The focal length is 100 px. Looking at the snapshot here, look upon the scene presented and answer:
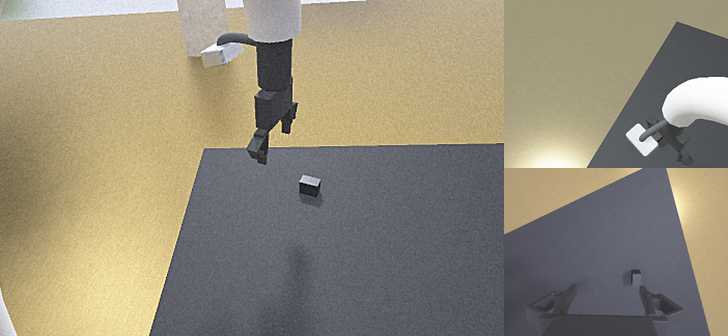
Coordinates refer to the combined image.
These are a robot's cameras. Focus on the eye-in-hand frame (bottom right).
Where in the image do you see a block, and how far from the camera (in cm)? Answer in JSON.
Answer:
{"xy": [636, 278], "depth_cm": 26.5}

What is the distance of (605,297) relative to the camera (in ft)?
1.035

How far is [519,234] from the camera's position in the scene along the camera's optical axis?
280 mm

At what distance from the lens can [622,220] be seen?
0.262m

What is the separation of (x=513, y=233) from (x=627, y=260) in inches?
12.72

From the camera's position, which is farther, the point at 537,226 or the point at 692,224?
the point at 692,224

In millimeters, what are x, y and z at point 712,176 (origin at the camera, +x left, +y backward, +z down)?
(-805, -856, -633)

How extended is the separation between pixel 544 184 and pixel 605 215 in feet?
3.379

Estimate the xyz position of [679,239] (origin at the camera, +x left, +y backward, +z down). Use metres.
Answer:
(-0.166, -0.268, -0.034)

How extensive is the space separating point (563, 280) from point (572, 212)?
198 mm

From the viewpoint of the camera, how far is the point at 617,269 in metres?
0.293

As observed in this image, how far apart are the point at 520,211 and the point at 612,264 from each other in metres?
1.207

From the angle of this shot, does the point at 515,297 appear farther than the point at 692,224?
No

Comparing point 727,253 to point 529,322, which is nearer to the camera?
point 529,322

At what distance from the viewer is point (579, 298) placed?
31.9 cm

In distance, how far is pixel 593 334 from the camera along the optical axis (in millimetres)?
73

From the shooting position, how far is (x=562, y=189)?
3.012 ft

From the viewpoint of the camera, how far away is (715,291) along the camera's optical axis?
3.582 ft
